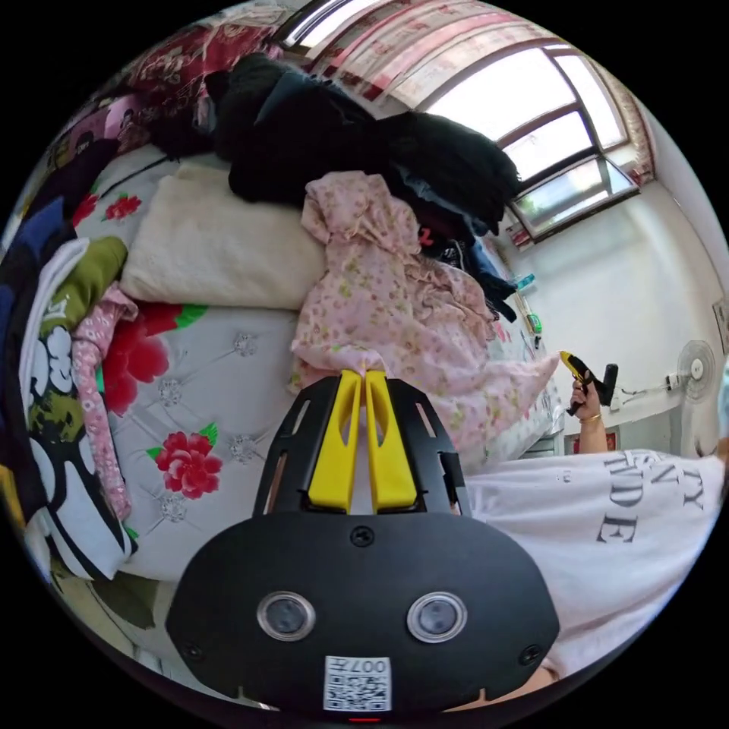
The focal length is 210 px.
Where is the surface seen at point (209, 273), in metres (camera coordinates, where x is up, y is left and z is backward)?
(0.133, 0.214, -0.226)

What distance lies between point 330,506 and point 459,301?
0.694 metres

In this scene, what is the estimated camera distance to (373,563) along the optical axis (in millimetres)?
40

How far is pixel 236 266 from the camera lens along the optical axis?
0.823 ft

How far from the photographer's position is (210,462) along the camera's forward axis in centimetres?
20.4

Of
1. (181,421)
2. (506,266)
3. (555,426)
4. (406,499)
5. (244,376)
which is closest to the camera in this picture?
(406,499)

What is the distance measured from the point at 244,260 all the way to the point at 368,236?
26.6cm

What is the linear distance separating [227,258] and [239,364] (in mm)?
156

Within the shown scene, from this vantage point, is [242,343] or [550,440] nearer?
[242,343]

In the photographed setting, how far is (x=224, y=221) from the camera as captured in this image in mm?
245

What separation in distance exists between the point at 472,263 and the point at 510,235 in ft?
5.395

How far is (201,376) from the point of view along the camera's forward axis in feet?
0.734

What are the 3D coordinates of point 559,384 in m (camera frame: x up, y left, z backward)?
(-0.114, -1.690, -1.419)

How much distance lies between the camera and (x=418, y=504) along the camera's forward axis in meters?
0.062

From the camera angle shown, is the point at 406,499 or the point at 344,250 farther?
the point at 344,250

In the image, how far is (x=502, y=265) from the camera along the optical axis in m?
1.548

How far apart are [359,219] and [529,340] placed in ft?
5.305

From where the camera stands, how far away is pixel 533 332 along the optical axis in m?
1.489

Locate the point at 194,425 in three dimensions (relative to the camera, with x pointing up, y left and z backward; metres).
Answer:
(-0.065, 0.208, -0.205)

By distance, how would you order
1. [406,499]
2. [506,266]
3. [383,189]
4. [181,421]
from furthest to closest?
[506,266], [383,189], [181,421], [406,499]

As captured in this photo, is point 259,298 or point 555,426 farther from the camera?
point 555,426

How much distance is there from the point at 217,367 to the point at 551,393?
7.022ft

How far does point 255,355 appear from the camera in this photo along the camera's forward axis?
0.894ft
